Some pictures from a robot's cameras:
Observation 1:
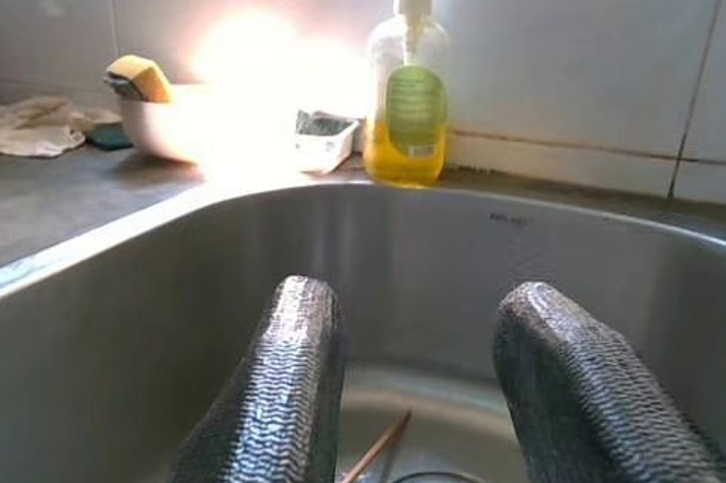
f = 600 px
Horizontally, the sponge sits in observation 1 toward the left.
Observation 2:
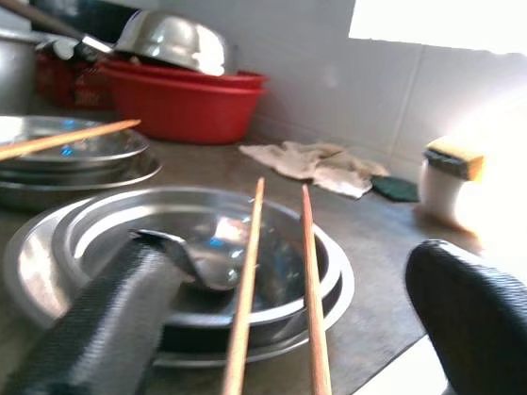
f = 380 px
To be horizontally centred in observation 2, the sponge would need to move left.
